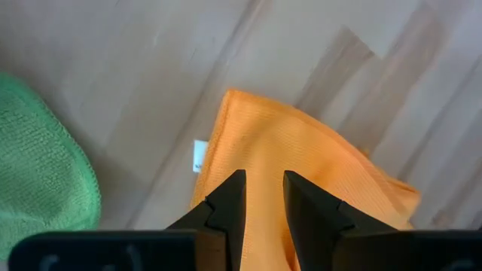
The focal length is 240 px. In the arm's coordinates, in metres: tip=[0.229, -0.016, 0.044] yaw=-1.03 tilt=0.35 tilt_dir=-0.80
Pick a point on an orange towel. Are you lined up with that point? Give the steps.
Orange towel: at (268, 140)
Going straight down, the gripper lands at: (238, 152)
Gap right in the image ≈ 0.020 m
Gap up in the image ≈ 0.006 m
Image right, in the arm's axes = (cos(yaw), sin(yaw)) = (cos(-1.03), sin(-1.03)) = (0.515, -0.857)
Image up, in the arm's axes = (-sin(yaw), cos(yaw)) = (0.857, 0.515)
Move = gap right × image right + gap up × image up = 0.020 × (0.515, -0.857) + 0.006 × (0.857, 0.515) = (0.015, -0.014) m
Target = tip + move = (0.229, -0.016) + (0.015, -0.014) = (0.244, -0.030) m
Length of the move = √(0.015² + (-0.014)²) = 0.021 m
Lined up (within 0.02 m)? 0.021 ≥ 0.02, so no
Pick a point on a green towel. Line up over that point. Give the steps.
Green towel: at (49, 187)
Going straight down, the gripper lands at: (238, 152)
Gap right in the image ≈ -0.098 m
Gap up in the image ≈ -0.009 m
Image right, in the arm's axes = (cos(yaw), sin(yaw)) = (cos(-1.03), sin(-1.03)) = (0.515, -0.857)
Image up, in the arm's axes = (-sin(yaw), cos(yaw)) = (0.857, 0.515)
Move = gap right × image right + gap up × image up = -0.098 × (0.515, -0.857) + (-0.009) × (0.857, 0.515) = (-0.058, 0.079) m
Target = tip + move = (0.229, -0.016) + (-0.058, 0.079) = (0.171, 0.063) m
Length of the move = √((-0.058)² + 0.079²) = 0.098 m
Lined up before moving (within 0.02 m)? 0.098 ≥ 0.02, so no
